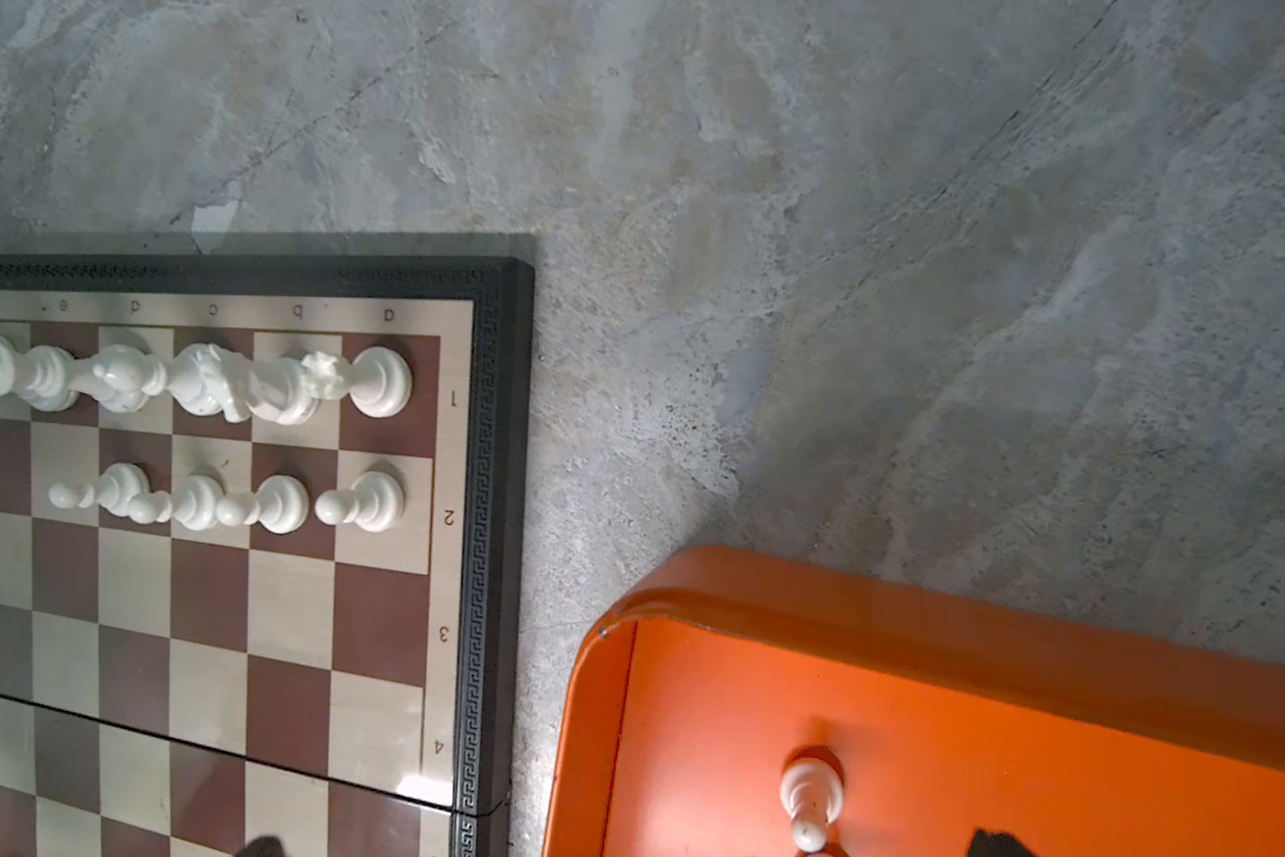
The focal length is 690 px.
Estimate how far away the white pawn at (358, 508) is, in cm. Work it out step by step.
Real size ≈ 2.2 cm
Edge pixels: (327, 524), (401, 488)
Size in pixels = sqrt((401 - 327)^2 + (524 - 488)^2) = 82 px
Distance from the camera = focal length * real size / size in pixels = 690 * 2.2 / 82 = 18.5 cm
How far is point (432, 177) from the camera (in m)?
0.202
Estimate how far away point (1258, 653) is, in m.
0.152
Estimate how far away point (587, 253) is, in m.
0.190
